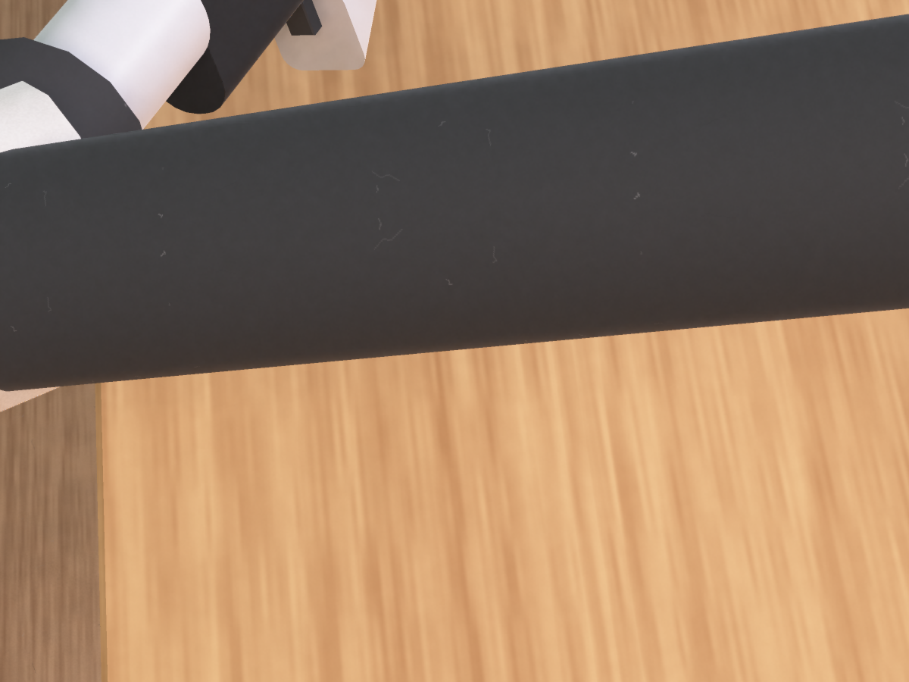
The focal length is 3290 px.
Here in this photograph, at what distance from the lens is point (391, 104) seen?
779 mm

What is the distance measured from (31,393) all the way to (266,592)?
140 mm

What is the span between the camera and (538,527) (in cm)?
101.9

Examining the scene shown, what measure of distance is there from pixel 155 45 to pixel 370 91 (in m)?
0.215

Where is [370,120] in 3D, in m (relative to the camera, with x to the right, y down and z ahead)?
(-0.020, -0.052, 0.777)

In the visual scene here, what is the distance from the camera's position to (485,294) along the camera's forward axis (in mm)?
754

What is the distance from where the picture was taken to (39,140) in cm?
87.2

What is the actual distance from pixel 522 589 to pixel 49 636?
888mm

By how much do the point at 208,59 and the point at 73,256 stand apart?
0.584 feet

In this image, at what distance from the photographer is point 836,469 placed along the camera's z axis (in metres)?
1.038

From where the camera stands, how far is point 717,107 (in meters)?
0.713

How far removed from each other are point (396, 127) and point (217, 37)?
22.7 centimetres

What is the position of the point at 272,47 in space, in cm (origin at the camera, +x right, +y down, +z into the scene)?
(-6.5, -10.4, 116.9)

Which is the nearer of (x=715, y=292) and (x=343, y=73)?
(x=715, y=292)

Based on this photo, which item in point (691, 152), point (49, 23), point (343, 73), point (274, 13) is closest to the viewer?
point (691, 152)

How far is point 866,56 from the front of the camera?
697mm

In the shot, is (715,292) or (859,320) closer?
(715,292)

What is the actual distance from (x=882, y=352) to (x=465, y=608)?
6.87 inches

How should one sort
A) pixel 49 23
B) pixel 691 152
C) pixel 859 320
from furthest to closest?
pixel 859 320, pixel 49 23, pixel 691 152

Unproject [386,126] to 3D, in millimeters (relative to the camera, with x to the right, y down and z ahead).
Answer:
(-16, -50, 771)

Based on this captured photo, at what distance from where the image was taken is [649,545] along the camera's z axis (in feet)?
3.331

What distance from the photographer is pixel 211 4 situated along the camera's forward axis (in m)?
0.982
